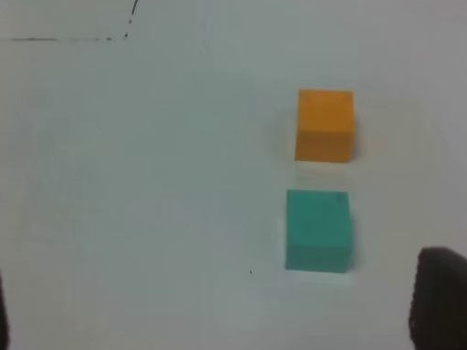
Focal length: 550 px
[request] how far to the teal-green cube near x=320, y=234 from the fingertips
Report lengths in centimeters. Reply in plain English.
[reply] 25.2 centimeters away.
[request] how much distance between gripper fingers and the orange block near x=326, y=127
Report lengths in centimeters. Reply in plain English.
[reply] The fingertips are 30.7 centimeters from the orange block near x=326, y=127.
